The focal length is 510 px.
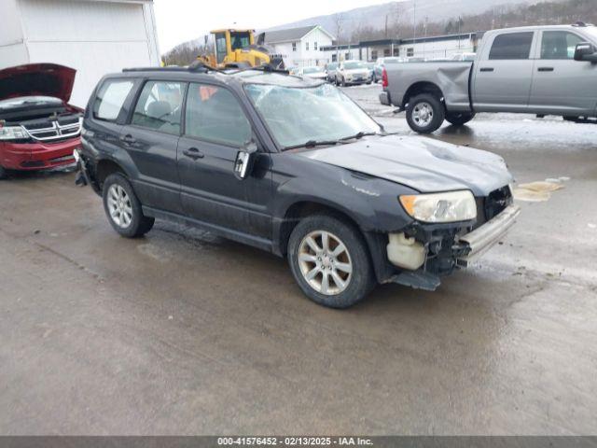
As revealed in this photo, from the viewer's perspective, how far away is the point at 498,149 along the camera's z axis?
9.38 m

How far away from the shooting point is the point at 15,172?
31.8 feet

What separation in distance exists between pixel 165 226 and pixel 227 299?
2251mm

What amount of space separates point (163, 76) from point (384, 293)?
2981mm

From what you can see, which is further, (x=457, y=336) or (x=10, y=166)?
(x=10, y=166)

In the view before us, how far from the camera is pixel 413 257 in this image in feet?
11.2

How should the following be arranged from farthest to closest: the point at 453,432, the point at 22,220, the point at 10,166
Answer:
1. the point at 10,166
2. the point at 22,220
3. the point at 453,432

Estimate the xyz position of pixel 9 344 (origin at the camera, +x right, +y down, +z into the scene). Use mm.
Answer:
(-2039, 853, 3588)

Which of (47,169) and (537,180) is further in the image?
(47,169)

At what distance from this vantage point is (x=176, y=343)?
3.50 m

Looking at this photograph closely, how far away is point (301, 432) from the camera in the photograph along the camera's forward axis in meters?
2.64

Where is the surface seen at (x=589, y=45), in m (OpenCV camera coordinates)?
(5.00, -3.07, 8.73)

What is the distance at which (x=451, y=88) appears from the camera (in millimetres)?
10523

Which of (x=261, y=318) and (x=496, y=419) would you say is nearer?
(x=496, y=419)

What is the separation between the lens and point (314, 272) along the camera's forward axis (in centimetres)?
393

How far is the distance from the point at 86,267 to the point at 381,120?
11.2 metres

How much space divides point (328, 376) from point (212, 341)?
91 cm

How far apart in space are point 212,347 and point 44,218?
4403 mm

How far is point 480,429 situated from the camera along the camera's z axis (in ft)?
8.53

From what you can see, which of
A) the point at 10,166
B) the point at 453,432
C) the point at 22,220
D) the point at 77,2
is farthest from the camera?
the point at 77,2

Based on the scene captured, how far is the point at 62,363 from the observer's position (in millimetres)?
3328

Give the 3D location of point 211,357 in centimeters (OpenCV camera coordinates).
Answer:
(-57, 88, 332)

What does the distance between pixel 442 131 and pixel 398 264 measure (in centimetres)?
888
